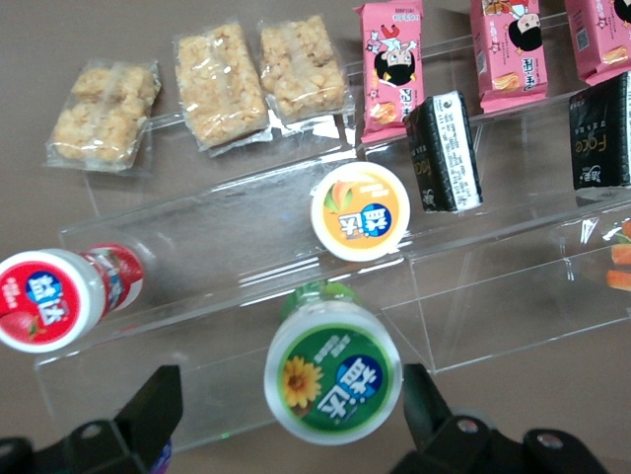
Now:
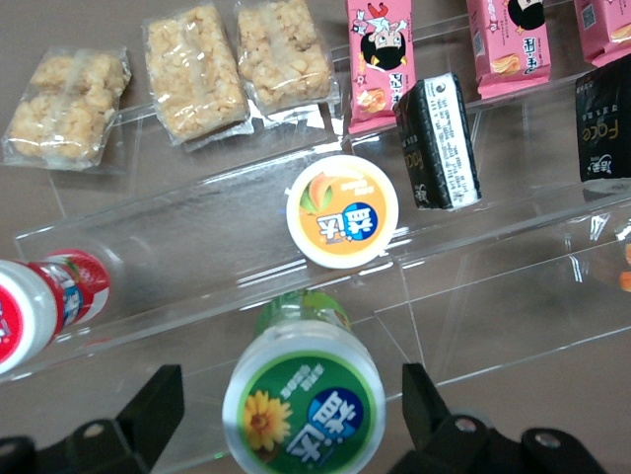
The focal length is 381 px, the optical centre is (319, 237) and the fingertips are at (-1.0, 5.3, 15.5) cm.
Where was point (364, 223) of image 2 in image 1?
[379, 222]
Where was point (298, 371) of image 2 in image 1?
[328, 340]
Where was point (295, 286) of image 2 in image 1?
[312, 279]
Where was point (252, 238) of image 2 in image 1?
[274, 236]
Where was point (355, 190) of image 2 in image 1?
[372, 192]
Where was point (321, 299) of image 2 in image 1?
[340, 288]
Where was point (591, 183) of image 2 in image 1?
[583, 191]
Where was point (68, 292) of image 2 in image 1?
[112, 280]
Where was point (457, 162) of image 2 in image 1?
[462, 170]
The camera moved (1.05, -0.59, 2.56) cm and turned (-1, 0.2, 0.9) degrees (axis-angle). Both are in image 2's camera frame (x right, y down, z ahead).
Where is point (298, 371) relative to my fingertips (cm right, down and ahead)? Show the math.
In image 1: (328, 340)
Lens distortion: small
Without the rotation = (328, 340) rotated by (1, -0.2, -0.9) degrees = (328, 333)
Disparity in y = 333 − 371 = -38 px
Pixels from centre = 333 − 237 = 96 px
Depth = (focal length × move down − pixels from centre × move ahead) ÷ disparity = (381 × (-0.59) − 96 × 2.56) ÷ (-38) = (-224.79 − 245.76) ÷ (-38) = -470.55 ÷ (-38) = 12.4 cm
Right of the camera = (x − centre x) × depth ÷ focal length = (298 − 319) × 12.4 ÷ 381 = -0.7 cm
Down from the camera = (y − centre y) × depth ÷ focal length = (371 − 237) × 12.4 ÷ 381 = 4.4 cm
From the fingertips = (right, down, depth) − fingertips = (-0.7, 4.4, 12.4) − (-1.0, 5.3, 15.5) = (0.3, -0.9, -3.1) cm
If I closed now, would that point be between the fingertips? maybe
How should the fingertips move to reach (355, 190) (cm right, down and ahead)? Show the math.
In image 1: (372, 192)
Lens distortion: small
Without the rotation = (372, 192) rotated by (1, -0.2, -0.9) degrees = (370, 184)
Disparity in x = 370 − 355 = 15 px
Pixels from centre = 370 − 319 = 51 px
Depth = (focal length × move right − pixels from centre × move ahead) ÷ disparity = (381 × 1.05 − 51 × 2.56) ÷ 15 = (400.05 − 130.56) ÷ 15 = 269.49 ÷ 15 = 18.0 cm
Right of the camera = (x − centre x) × depth ÷ focal length = (355 − 319) × 18.0 ÷ 381 = 1.7 cm
Down from the camera = (y − centre y) × depth ÷ focal length = (190 − 237) × 18.0 ÷ 381 = -2.2 cm
From the fingertips = (right, down, depth) − fingertips = (1.7, -2.2, 18.0) − (-1.0, 5.3, 15.5) = (2.7, -7.5, 2.5) cm
If I closed now, would that point be between the fingertips? no
